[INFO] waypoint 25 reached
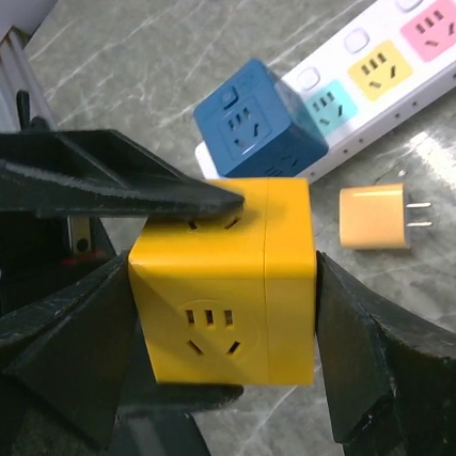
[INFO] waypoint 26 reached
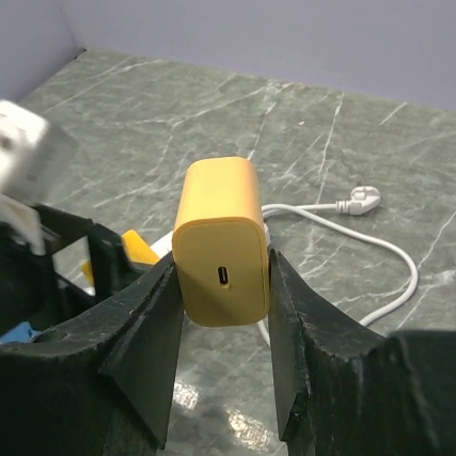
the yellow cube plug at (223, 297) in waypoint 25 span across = 5.6 cm
